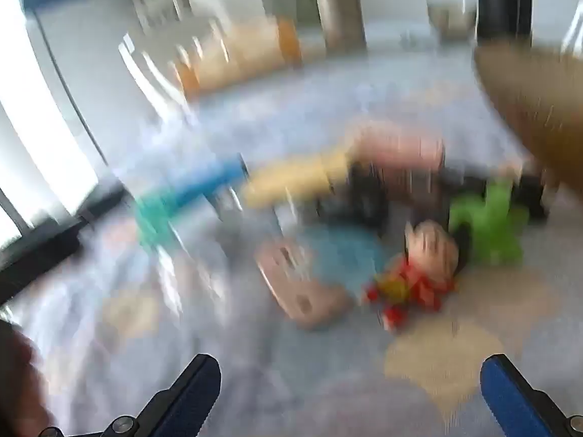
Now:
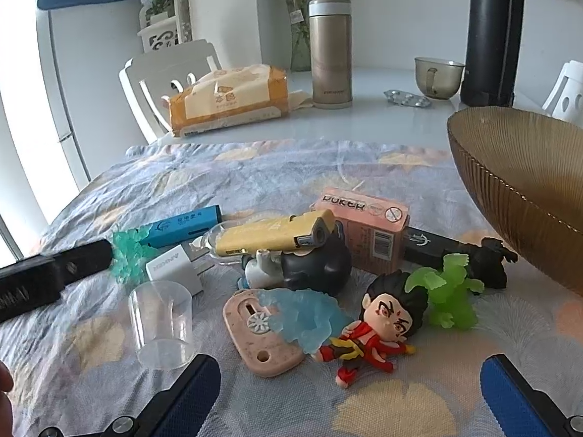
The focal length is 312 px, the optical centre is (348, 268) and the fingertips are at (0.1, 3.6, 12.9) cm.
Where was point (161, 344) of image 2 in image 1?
[196, 300]
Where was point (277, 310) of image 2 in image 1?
[316, 254]
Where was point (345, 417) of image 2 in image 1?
[394, 362]
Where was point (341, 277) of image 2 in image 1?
[381, 214]
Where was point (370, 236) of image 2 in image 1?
[406, 172]
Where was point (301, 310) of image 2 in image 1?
[341, 251]
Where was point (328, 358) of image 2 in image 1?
[374, 298]
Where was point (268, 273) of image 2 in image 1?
[303, 219]
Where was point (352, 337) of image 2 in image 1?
[397, 275]
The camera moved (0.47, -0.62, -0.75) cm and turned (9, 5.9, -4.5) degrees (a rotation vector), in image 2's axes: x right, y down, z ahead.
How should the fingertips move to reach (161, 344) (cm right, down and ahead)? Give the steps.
Same point in image 1: (196, 300)
Lens distortion: too large to triangulate
Depth by eye ≈ 13.3 cm
Right of the camera ≈ -9.4 cm
Down from the camera ≈ 3.8 cm
From the fingertips = (right, down, depth) - fingertips = (-9.4, 3.8, 13.3) - (0.1, 3.6, 12.9) = (-9.5, 0.2, 0.4) cm
Between the fingers? no
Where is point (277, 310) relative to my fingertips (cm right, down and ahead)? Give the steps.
Same point in image 1: (316, 254)
Lens distortion: too large to triangulate
Depth by eye ≈ 15.6 cm
Right of the camera = (x - centre x) * depth / focal length = (277 - 348) * 15.6 / 312 = -3.5 cm
Down from the camera = (y - centre y) * depth / focal length = (310 - 268) * 15.6 / 312 = 2.1 cm
From the fingertips = (right, down, depth) - fingertips = (-3.5, 2.1, 15.6) - (0.1, 3.6, 12.9) = (-3.6, -1.5, 2.7) cm
Between the fingers? no
